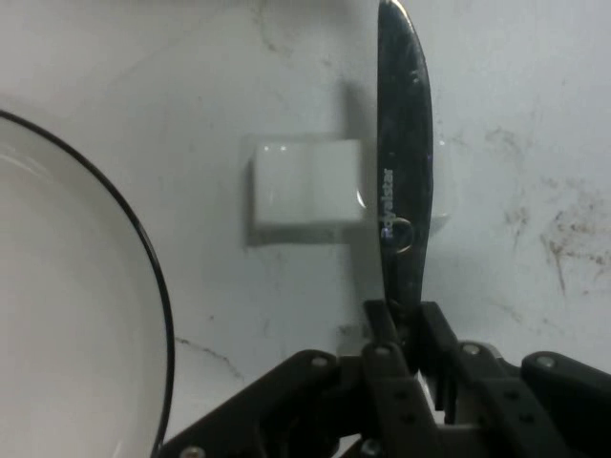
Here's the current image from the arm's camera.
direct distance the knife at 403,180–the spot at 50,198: 13.8 centimeters
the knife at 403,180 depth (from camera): 17.8 centimeters
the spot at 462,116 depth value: 23.5 centimeters
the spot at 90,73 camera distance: 23.6 centimeters
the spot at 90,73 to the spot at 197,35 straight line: 4.6 centimeters
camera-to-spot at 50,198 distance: 22.6 centimeters
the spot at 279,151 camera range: 21.7 centimeters
